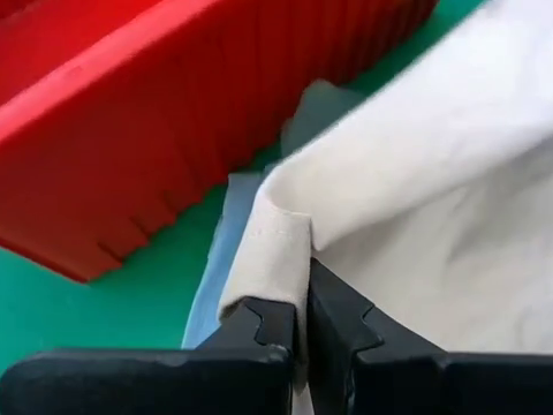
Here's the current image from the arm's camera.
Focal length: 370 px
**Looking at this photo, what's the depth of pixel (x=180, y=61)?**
About 20.3 centimetres

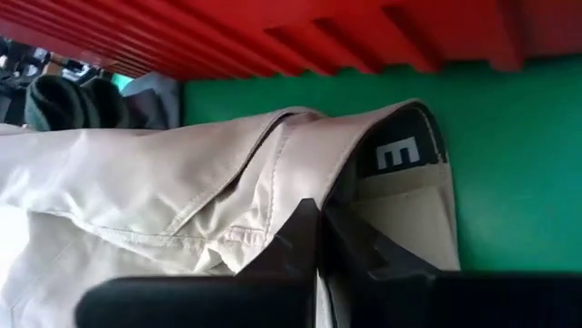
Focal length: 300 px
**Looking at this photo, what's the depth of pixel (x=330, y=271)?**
About 9.0 centimetres

